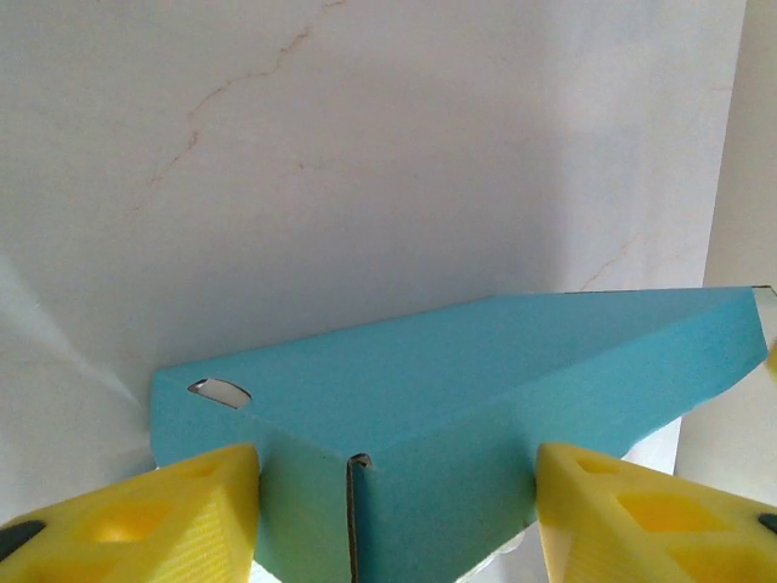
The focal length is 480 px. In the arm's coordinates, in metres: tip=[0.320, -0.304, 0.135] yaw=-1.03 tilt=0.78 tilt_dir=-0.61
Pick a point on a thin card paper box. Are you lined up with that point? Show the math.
Thin card paper box: pixel (397, 430)
Where the gripper would land if it went straight down: (397, 468)
Offset right in the image ≈ -0.003 m
Offset up in the image ≈ 0.010 m
Image right, in the arm's axes = (cos(yaw), sin(yaw)) = (cos(-1.03), sin(-1.03)) = (0.515, -0.857)
Image up, in the arm's axes = (-sin(yaw), cos(yaw)) = (0.857, 0.515)
Move = offset right × image right + offset up × image up = -0.003 × (0.515, -0.857) + 0.010 × (0.857, 0.515) = (0.007, 0.008) m
Target = tip + move = (0.320, -0.304) + (0.007, 0.008) = (0.327, -0.296) m
Distance to move = √(0.007² + 0.008²) = 0.011 m
Lined up (within 0.02 m)? 0.011 < 0.02, so yes
